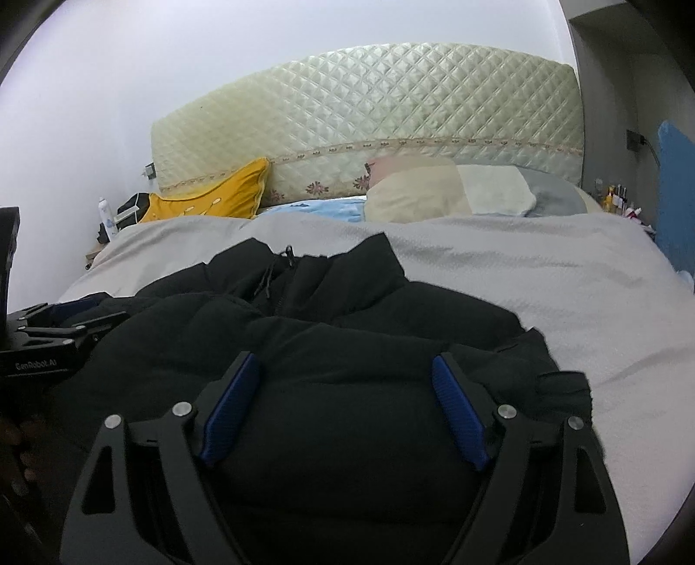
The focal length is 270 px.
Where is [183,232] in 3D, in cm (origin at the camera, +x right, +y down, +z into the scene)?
(-43.6, -15.0, 62.1)

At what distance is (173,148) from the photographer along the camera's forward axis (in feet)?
2.833

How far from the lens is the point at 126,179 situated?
1110 millimetres

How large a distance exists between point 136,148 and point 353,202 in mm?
1315

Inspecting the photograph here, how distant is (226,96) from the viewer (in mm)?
730

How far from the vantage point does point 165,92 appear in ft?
2.590

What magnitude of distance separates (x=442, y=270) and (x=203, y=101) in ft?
3.479

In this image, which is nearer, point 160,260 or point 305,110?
point 160,260

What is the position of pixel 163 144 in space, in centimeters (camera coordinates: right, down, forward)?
(-80.6, -64.0, 86.1)

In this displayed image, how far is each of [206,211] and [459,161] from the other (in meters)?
0.746

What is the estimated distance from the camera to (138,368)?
0.357 feet

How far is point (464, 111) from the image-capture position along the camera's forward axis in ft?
2.039

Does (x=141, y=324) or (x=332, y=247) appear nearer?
(x=141, y=324)

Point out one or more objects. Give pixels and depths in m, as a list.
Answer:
- cushion (217,196): 0.751 m
- bed (543,283): 0.261 m
- headboard (391,117): 0.693 m

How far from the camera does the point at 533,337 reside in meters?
0.175

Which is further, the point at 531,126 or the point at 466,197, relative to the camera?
the point at 531,126

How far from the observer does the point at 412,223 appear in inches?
18.36

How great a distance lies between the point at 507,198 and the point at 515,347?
1.484 ft
